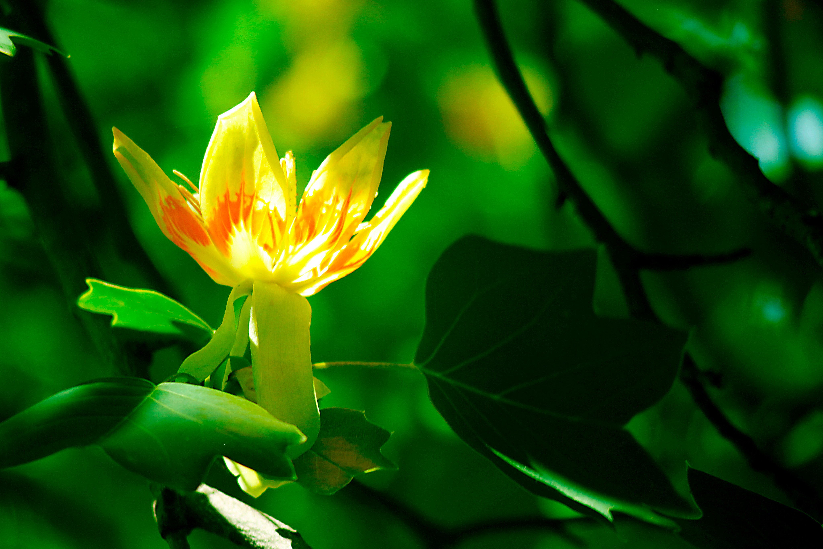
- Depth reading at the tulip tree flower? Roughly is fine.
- Estimated at 18 cm.
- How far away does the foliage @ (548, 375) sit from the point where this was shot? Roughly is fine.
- Maybe 20 cm.
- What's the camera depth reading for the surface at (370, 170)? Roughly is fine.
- I'd say 19 cm.
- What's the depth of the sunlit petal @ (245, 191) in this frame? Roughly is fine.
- It's 18 cm away.
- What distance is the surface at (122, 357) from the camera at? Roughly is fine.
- Maybe 23 cm.
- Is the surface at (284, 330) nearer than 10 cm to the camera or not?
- No
